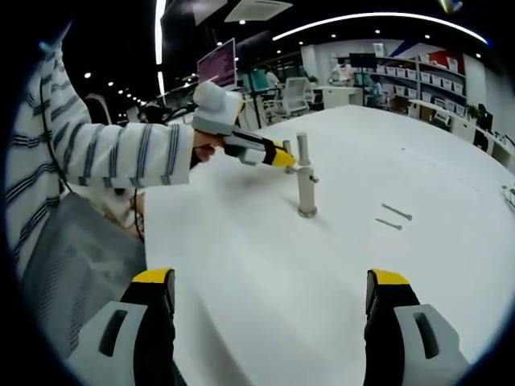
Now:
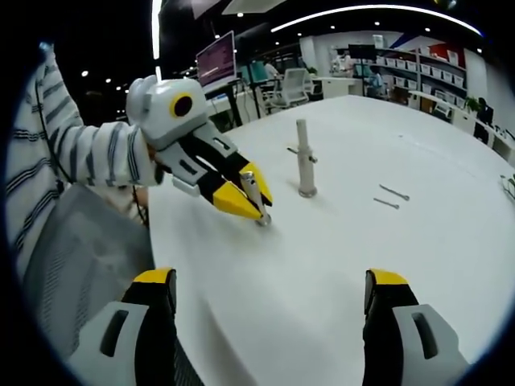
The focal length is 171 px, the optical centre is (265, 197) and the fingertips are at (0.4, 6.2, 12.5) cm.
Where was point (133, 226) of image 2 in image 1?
[127, 238]
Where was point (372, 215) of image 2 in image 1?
[373, 237]
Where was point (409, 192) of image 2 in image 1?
[411, 211]
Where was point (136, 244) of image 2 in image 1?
[130, 256]
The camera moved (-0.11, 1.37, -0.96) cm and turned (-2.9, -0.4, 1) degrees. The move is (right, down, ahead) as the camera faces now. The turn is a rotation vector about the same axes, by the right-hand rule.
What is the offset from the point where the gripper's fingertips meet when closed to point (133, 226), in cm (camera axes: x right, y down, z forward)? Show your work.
Same point in image 1: (127, 238)
Lens distortion: too large to triangulate
Estimated depth ≈ 23.3 cm
Right of the camera ≈ -23.1 cm
Down from the camera ≈ 5.2 cm
Offset = (right, down, depth) - fingertips = (-23.1, 5.2, 23.3) - (0.4, 6.2, 12.5) = (-23.5, -1.0, 10.8) cm
Between the fingers? no
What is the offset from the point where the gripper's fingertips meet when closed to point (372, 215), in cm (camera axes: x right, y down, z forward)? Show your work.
Same point in image 1: (373, 237)
Lens distortion: too large to triangulate
Estimated depth ≈ 18.2 cm
Right of the camera ≈ 13.3 cm
Down from the camera ≈ 2.3 cm
Offset = (right, down, depth) - fingertips = (13.3, 2.3, 18.2) - (0.4, 6.2, 12.5) = (12.9, -3.9, 5.7) cm
Between the fingers? no
